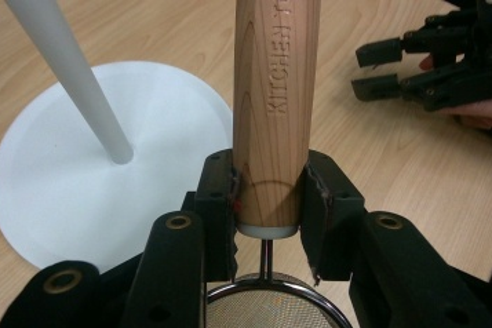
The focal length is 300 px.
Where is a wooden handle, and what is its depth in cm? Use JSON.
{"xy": [277, 24], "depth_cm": 8.4}
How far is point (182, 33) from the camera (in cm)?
33.5
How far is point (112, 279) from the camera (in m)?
0.064
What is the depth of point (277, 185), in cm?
9.3
